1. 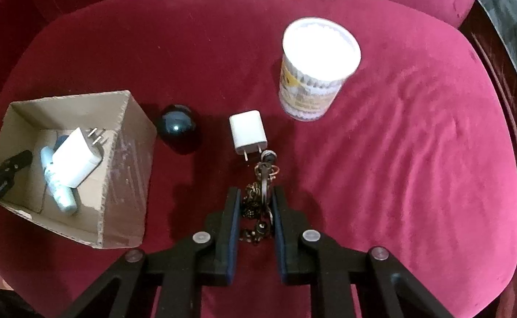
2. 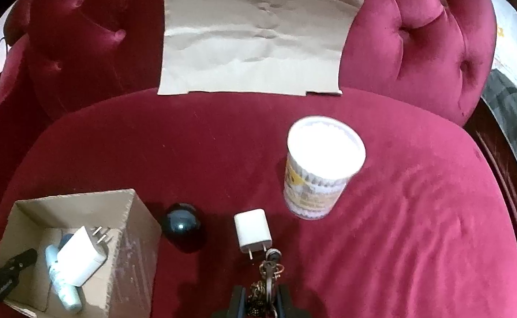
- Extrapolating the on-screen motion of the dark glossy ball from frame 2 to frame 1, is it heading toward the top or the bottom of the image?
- The top
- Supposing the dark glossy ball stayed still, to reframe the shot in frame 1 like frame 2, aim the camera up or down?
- Up
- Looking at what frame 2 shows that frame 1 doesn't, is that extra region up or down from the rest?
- Up
